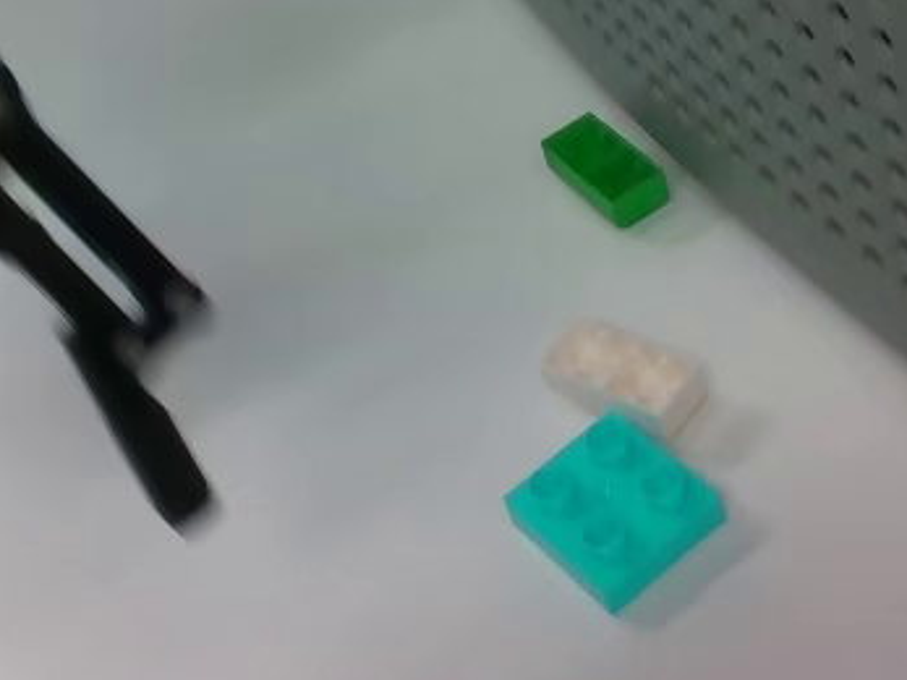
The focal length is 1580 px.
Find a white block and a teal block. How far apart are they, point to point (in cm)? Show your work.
White block: at (620, 377), depth ~ 34.5 cm
Teal block: at (615, 513), depth ~ 31.8 cm
Difference in the image plane ~ 2.4 cm
Depth difference = 34.5 - 31.8 = 2.7 cm
Straight-line distance = sqrt(difference in the image plane**2 + depth difference**2) = sqrt(2.4**2 + 2.7**2) = 3.6 cm
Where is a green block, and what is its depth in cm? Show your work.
Position in the image: (607, 171)
Edges: (580, 196), (632, 144)
Size in the image = sqrt((632 - 580)**2 + (196 - 144)**2) = 74 px
Actual size ~ 1.8 cm
Depth = focal length * actual size / size in the image = 1580 * 1.8 / 74 = 38.4 cm
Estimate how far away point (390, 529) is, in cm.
34.5
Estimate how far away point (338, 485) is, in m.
0.359
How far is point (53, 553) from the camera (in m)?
0.375
